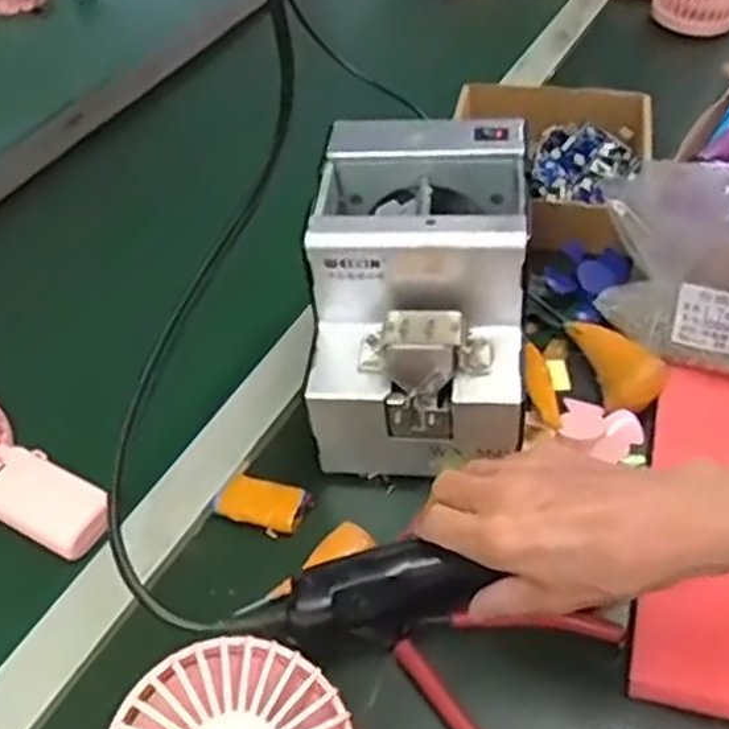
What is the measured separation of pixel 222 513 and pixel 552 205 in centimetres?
32.6

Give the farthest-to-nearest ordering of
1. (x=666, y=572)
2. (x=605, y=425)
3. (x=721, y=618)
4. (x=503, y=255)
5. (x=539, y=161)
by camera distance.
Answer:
(x=539, y=161), (x=605, y=425), (x=503, y=255), (x=721, y=618), (x=666, y=572)

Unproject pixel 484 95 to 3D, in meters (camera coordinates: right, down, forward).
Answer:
(0.103, -0.230, 0.712)

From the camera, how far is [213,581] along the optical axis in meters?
0.48

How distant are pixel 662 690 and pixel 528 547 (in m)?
0.11

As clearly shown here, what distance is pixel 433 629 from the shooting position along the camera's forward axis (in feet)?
1.48

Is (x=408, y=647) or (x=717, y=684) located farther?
(x=408, y=647)

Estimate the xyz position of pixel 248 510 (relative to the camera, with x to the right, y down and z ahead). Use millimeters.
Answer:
(-70, 88, 502)

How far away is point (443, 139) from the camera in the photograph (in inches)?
20.28

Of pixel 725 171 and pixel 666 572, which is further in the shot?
pixel 725 171

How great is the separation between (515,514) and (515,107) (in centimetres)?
44.6

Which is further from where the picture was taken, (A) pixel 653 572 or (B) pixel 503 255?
(B) pixel 503 255

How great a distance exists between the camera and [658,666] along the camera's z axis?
1.332 ft

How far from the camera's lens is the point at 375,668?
1.458 feet

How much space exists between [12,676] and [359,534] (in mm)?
202

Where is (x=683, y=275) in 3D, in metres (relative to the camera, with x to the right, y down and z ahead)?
(0.207, -0.058, 0.536)

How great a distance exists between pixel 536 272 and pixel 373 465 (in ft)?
0.67

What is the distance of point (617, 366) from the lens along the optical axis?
1.792 feet

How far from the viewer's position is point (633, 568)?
1.206 ft

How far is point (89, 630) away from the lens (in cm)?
46.4

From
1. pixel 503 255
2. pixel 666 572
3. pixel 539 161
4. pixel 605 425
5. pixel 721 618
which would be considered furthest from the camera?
pixel 539 161

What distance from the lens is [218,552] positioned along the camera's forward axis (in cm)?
49.8

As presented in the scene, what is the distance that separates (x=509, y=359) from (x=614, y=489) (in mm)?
110
